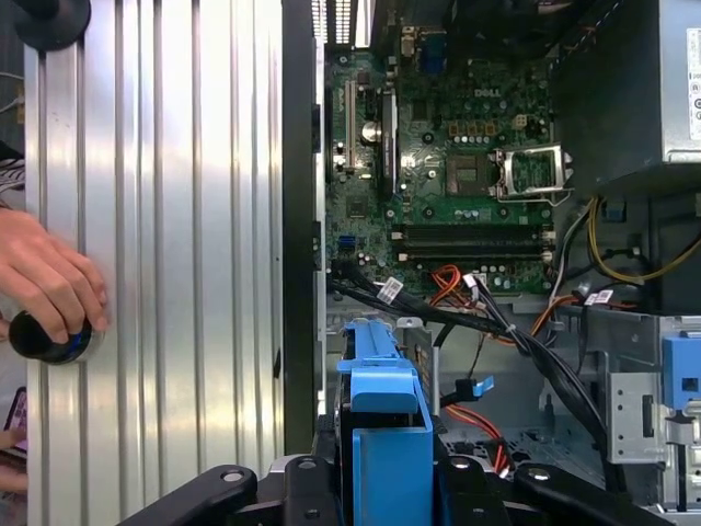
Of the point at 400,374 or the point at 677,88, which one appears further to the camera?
the point at 677,88

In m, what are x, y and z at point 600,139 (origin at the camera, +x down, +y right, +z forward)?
(-0.109, 0.215, 0.366)

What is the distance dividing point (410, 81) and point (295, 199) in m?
0.24

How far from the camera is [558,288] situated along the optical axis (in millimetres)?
423

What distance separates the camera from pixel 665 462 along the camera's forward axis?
0.947 ft

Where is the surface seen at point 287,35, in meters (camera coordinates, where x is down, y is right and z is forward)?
(-0.147, -0.038, 0.273)

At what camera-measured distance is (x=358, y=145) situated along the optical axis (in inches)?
16.89

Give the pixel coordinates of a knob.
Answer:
(46, 341)

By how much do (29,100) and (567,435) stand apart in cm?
64.0

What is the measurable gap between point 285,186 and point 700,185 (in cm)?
35.6

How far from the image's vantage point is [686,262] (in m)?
0.39

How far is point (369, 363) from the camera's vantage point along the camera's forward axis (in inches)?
5.31

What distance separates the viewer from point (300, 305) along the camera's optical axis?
10.71 inches

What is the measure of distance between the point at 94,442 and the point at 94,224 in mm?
224

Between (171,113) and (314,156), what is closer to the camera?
(314,156)

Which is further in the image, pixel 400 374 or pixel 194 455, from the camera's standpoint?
pixel 194 455

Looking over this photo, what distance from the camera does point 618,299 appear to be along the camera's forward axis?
1.380ft

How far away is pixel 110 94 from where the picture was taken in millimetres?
447
